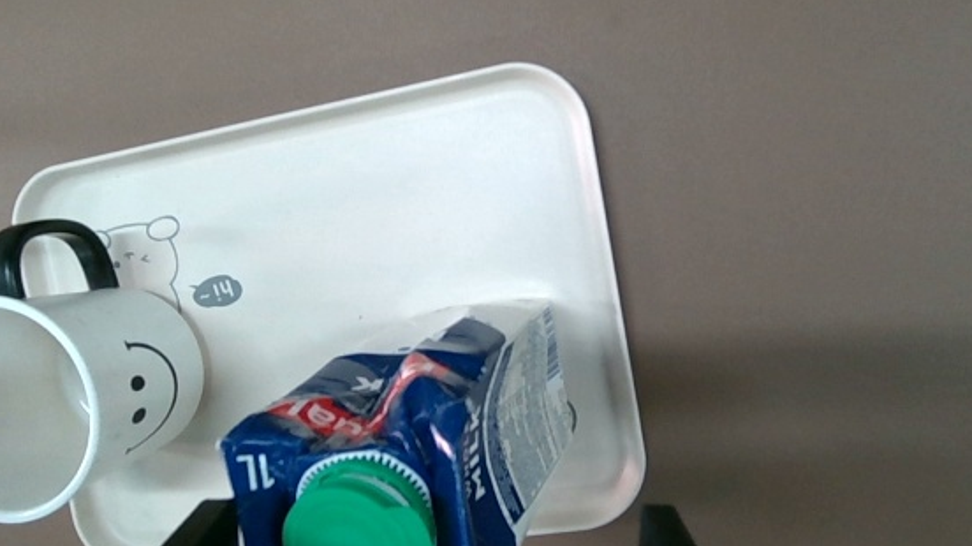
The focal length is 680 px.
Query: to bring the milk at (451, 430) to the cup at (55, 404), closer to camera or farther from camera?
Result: farther
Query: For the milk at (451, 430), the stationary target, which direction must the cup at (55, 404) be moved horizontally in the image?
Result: right
